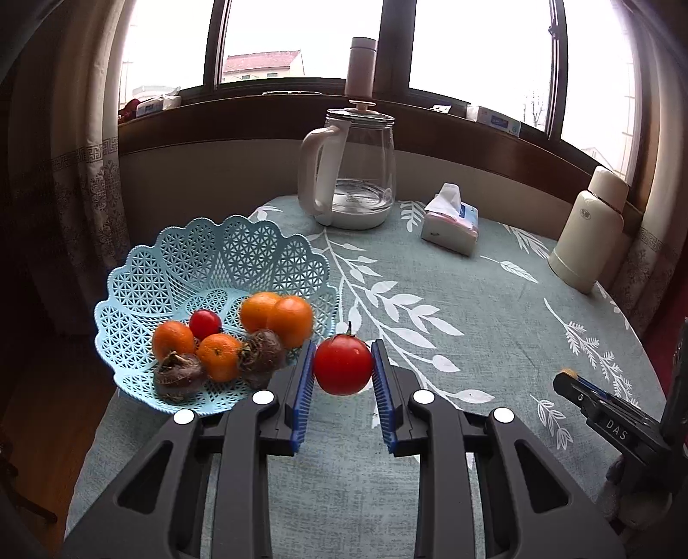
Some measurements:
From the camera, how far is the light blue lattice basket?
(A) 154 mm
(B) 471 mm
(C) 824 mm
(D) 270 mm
(D)
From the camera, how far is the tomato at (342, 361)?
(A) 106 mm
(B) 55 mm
(A)
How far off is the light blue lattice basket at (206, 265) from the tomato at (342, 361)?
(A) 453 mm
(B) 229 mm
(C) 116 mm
(B)
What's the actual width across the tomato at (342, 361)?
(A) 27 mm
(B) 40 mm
(A)
